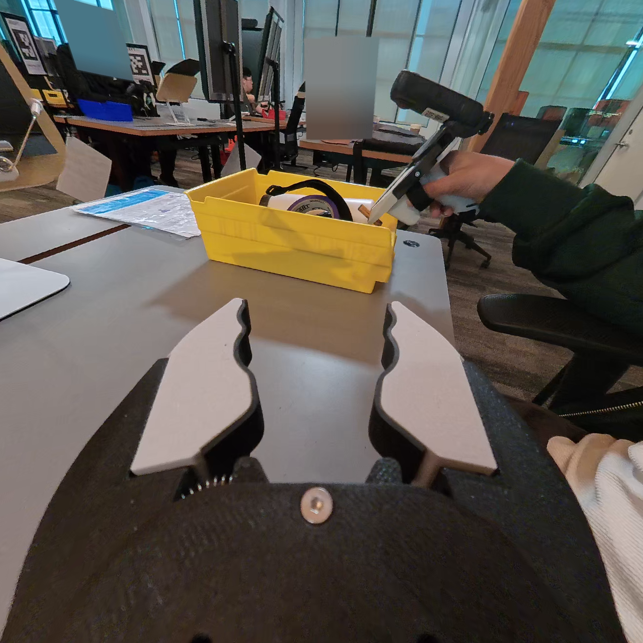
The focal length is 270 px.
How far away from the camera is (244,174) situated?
493 mm

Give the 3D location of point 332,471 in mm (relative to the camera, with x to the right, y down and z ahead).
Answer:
(8, 111, 199)

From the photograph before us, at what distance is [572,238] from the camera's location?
0.310 meters

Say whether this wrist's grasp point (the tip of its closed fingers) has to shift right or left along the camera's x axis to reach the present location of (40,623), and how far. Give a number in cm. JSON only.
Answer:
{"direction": "left", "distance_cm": 4.1}

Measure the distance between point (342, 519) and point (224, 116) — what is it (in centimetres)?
492.1

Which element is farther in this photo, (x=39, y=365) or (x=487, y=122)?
(x=487, y=122)

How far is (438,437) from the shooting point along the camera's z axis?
0.215ft

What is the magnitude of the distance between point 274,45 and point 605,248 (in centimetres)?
159.7

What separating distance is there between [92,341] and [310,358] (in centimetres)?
22.3

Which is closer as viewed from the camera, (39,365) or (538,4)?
(39,365)

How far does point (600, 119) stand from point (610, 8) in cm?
200.9

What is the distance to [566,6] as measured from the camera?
374.9 cm

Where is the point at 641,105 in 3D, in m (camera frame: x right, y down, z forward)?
(2.909, -1.962, 2.453)

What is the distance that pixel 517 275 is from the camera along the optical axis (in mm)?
2193

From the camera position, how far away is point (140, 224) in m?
0.513

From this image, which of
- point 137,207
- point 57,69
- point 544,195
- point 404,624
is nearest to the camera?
point 404,624

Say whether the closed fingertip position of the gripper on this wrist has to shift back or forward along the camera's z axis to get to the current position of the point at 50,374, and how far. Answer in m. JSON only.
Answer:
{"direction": "forward", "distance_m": 0.096}

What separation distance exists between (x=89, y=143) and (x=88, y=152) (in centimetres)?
12.0

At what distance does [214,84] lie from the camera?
98.4cm

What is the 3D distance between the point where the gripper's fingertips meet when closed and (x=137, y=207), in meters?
0.639

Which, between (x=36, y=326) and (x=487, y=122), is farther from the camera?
(x=487, y=122)

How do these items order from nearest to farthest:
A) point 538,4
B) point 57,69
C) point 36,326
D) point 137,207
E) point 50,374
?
point 50,374 < point 36,326 < point 137,207 < point 538,4 < point 57,69

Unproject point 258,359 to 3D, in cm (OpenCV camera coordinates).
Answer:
(-6.5, 3.9, 27.8)

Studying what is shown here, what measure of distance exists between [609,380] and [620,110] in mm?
4436

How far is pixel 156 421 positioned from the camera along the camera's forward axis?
0.229ft

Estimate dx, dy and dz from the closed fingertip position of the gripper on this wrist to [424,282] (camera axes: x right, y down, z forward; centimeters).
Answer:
(16.9, -5.4, 29.5)

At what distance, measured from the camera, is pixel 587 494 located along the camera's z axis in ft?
0.712
